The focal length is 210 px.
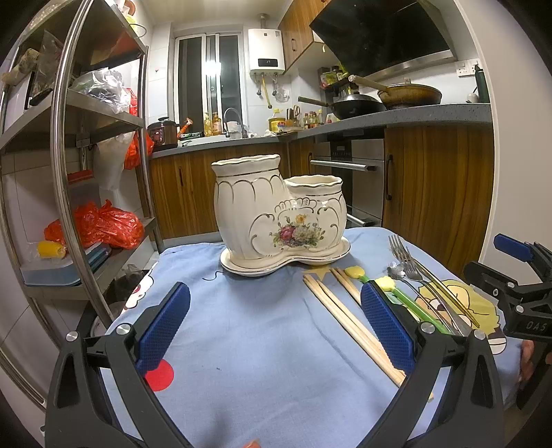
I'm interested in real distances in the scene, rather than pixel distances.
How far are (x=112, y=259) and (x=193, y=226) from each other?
1.159 metres

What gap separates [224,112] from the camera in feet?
6.310

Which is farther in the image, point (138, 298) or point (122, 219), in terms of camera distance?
point (122, 219)

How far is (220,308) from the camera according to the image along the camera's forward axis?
0.694ft

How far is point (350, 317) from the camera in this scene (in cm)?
18.6

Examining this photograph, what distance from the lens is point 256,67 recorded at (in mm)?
1599

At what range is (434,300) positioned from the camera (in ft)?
0.586

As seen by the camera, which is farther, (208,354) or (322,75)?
(322,75)

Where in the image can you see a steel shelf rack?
[58,165]

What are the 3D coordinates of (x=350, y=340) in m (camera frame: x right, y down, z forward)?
(0.067, 0.100, 0.158)

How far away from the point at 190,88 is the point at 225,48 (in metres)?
0.613

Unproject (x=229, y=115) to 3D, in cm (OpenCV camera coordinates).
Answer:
(-43.5, -110.6, 189.1)

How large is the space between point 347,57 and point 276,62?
0.847m

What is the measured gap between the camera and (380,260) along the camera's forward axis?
0.283 metres

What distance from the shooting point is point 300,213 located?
0.812ft

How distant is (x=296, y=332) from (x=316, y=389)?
0.064 metres

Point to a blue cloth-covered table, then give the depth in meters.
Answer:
(248, 327), 0.184 meters

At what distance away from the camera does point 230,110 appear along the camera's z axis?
187.0 centimetres

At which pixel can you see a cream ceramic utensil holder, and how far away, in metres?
(281, 221), 0.243 metres
